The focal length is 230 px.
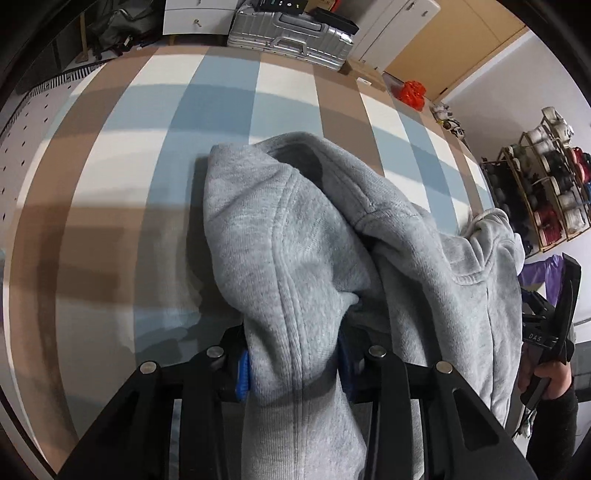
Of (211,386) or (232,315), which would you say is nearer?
(211,386)

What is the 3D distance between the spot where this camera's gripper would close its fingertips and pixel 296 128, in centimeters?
13.9

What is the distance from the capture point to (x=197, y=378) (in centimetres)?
6.6

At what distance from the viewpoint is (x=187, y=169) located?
12.4 cm

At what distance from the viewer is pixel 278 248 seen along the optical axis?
105 millimetres

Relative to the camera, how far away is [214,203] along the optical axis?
0.113 m

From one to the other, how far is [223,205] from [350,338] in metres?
0.090

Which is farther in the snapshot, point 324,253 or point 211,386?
point 324,253

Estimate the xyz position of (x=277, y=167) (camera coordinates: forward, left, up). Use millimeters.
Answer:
(128, 11, 51)

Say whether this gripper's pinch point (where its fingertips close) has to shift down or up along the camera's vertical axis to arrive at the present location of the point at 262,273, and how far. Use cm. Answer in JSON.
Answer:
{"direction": "up", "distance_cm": 2.6}

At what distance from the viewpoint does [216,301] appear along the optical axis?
4.56 inches

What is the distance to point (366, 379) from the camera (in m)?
0.074

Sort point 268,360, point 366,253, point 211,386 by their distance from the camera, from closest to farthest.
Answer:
point 211,386 < point 268,360 < point 366,253

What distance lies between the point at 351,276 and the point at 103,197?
0.156 metres

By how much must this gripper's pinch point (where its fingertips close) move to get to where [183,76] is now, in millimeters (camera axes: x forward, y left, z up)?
(7, 100, 191)

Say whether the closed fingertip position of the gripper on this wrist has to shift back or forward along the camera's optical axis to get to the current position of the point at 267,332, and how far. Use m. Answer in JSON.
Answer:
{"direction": "back", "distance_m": 0.040}

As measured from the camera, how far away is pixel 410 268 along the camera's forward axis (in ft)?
0.377

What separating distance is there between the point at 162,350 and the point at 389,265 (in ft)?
0.450

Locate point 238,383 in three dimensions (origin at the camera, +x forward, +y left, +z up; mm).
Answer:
(75, 22, -49)

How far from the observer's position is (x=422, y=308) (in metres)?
0.119

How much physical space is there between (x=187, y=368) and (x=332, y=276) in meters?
0.084

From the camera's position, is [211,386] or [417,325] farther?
[417,325]

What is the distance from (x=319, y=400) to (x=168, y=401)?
0.210 feet

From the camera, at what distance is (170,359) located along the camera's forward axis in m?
0.099

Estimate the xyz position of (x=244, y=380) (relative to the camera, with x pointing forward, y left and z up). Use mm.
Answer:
(81, 21, -51)

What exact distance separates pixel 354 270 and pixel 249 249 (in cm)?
5.9

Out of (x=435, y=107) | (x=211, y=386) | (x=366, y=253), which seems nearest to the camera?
(x=211, y=386)
